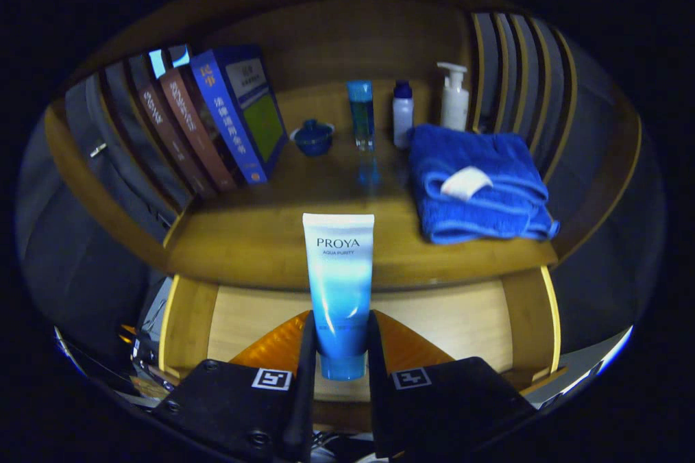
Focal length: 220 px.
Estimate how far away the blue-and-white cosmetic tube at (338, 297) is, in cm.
12.3
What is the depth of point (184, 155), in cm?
25.7
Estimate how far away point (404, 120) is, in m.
0.298
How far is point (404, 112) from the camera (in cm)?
28.6
